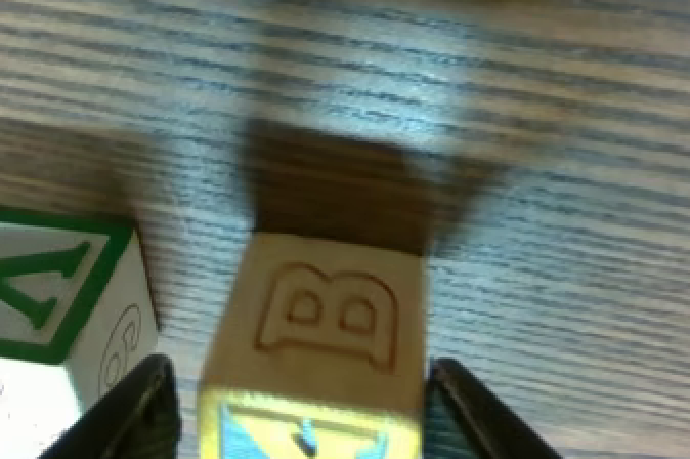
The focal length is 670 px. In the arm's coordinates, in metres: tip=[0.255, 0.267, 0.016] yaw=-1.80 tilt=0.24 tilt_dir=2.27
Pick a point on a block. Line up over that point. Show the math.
Block: pixel (310, 388)
Where the gripper would land: (295, 394)
Gap right in the picture ≈ 0.003 m
Gap up in the picture ≈ 0.012 m
Picture right, in the arm's axes = (cos(yaw), sin(yaw)) = (cos(-1.80), sin(-1.80)) = (-0.227, -0.974)
Picture up, in the arm's axes = (-sin(yaw), cos(yaw)) = (0.974, -0.227)
Move = gap right × picture right + gap up × picture up = 0.003 × (-0.227, -0.974) + 0.012 × (0.974, -0.227) = (0.011, -0.006) m
Target = tip + move = (0.255, 0.267) + (0.011, -0.006) = (0.266, 0.261) m
Length of the move = √(0.011² + (-0.006)²) = 0.013 m
Lined up before moving (within 0.02 m)? 0.013 < 0.02, so yes
